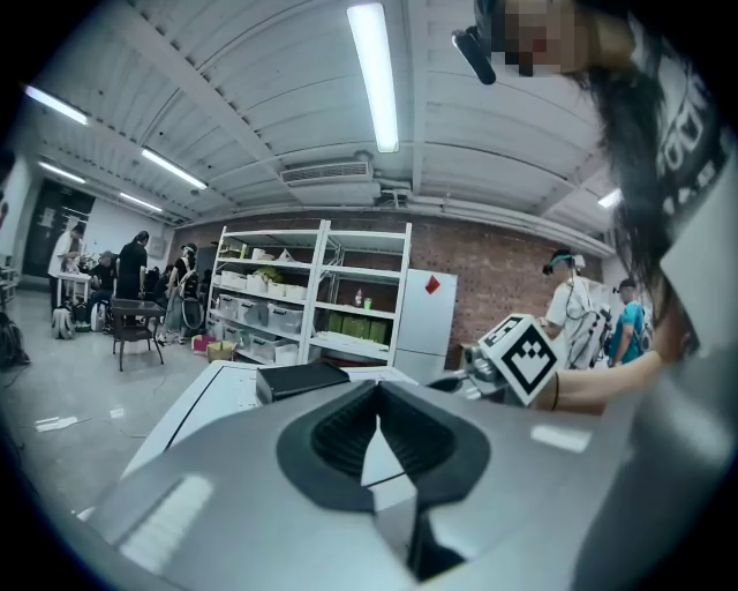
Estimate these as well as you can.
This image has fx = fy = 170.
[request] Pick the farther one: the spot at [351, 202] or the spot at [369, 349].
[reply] The spot at [351, 202].
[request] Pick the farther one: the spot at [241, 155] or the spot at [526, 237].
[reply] The spot at [526, 237].
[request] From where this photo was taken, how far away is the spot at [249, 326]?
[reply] 194 centimeters.
